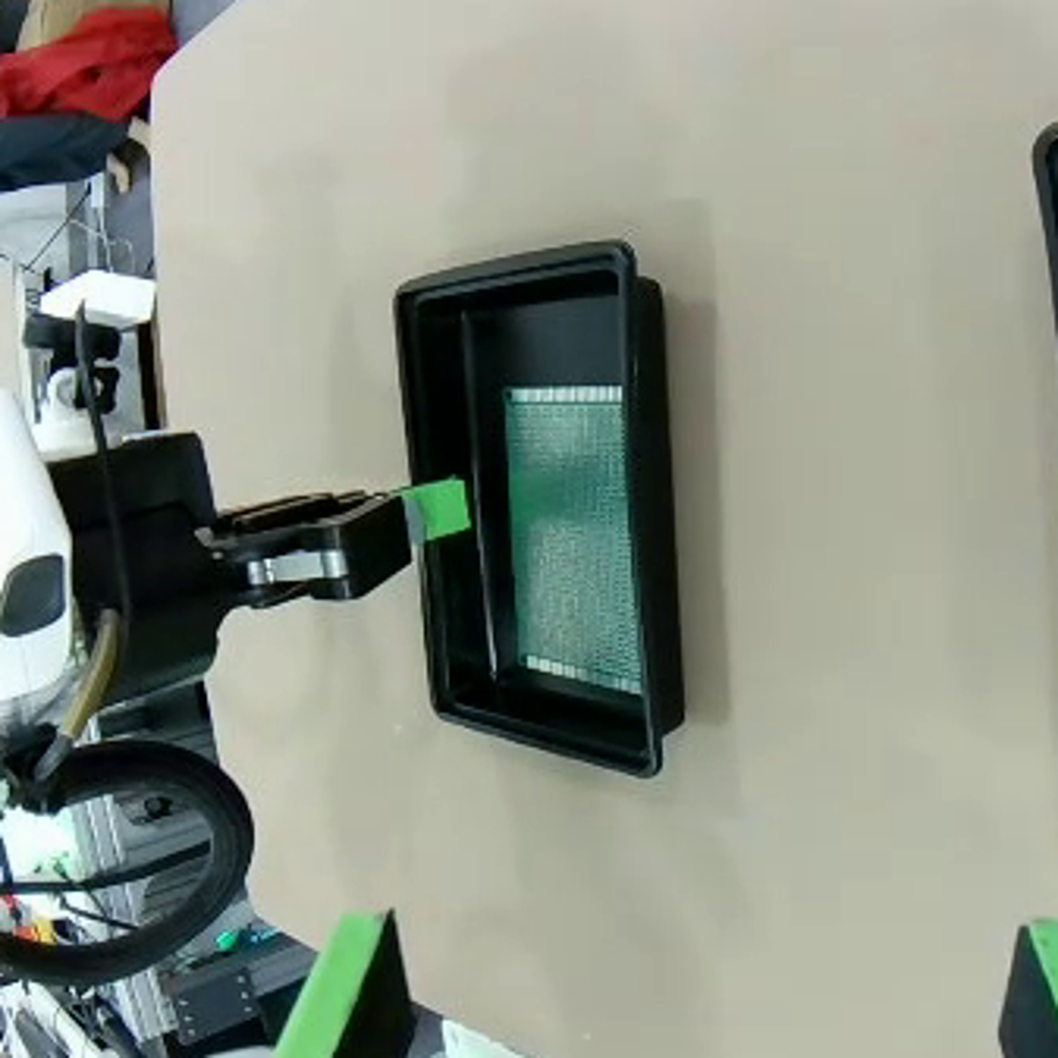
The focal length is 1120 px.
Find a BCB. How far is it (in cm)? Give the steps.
Pixel: (569, 535)
Edge pixels: (565, 388), (581, 683)
Span in the image = sqrt((581 - 565)^2 + (683 - 388)^2) = 295 px
Actual span: about 11.9 cm
Distance from the camera = focal length * actual span / span in the image = 1120 * 11.9 / 295 = 45.2 cm
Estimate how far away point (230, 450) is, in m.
0.63
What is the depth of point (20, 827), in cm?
146.1
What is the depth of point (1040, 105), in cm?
28.7
